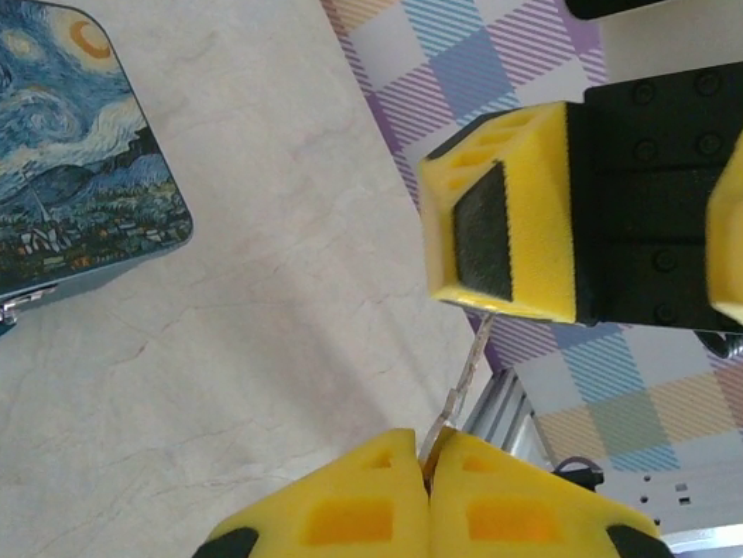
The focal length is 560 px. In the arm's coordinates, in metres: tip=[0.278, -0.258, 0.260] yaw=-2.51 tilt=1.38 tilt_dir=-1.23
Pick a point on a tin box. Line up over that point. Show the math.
Tin box: at (67, 157)
Going straight down, the gripper lands: left of the image
Offset right in the image ≈ -0.046 m (measured parallel to the ground, though from here the point appears right of the landing spot)
Offset up in the image ≈ 0.160 m
Image right, in the arm's axes = (cos(yaw), sin(yaw)) = (cos(-2.51), sin(-2.51)) = (-0.807, -0.590)
Image up, in the arm's axes = (-sin(yaw), cos(yaw)) = (0.590, -0.807)
Move = offset right * image right + offset up * image up = -0.046 * (-0.807, -0.590) + 0.160 * (0.590, -0.807) = (0.132, -0.102) m
Target = tip + move = (0.278, -0.258) + (0.132, -0.102) = (0.410, -0.360) m
Distance to move = sqrt(0.132^2 + (-0.102)^2) = 0.167 m
Lined up before moving (within 0.02 m)? 0.167 >= 0.02, so no
